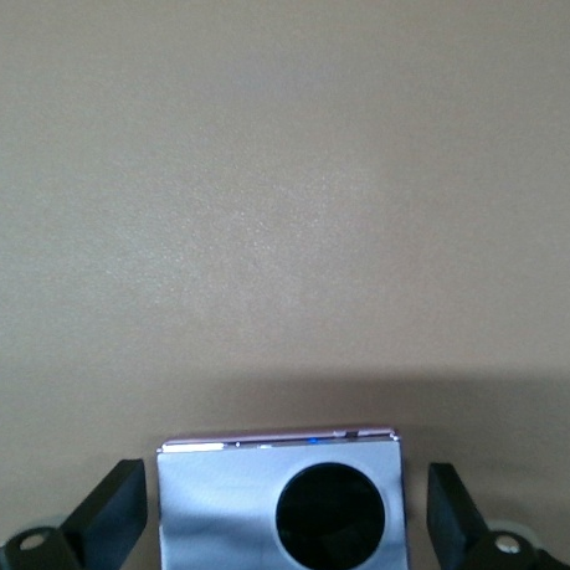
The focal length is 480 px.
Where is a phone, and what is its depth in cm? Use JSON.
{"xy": [286, 512], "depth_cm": 14.5}
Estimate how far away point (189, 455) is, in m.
0.146
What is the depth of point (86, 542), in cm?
11.3
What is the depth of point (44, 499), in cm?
16.2
